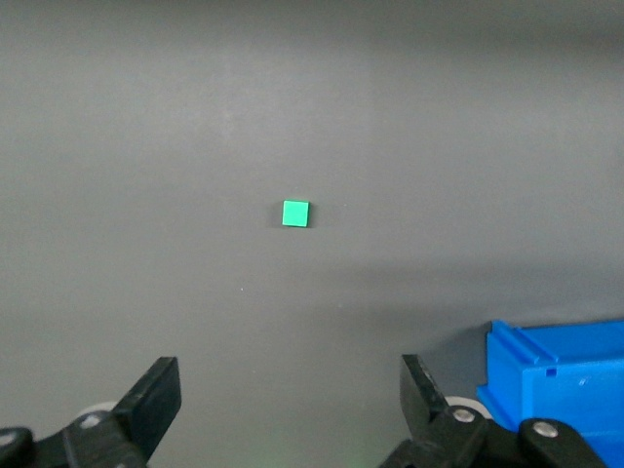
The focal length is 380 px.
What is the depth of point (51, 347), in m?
0.628
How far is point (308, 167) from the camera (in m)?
0.571
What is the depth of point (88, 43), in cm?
54.3
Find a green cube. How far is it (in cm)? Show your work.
Location: (295, 209)
Edges: (283, 213), (308, 213)
Size in pixels = 308 - 283 = 25 px
Real size ≈ 3.7 cm
Distance from the camera = focal length · real size / size in pixels = 380 · 3.7 / 25 = 56.2 cm
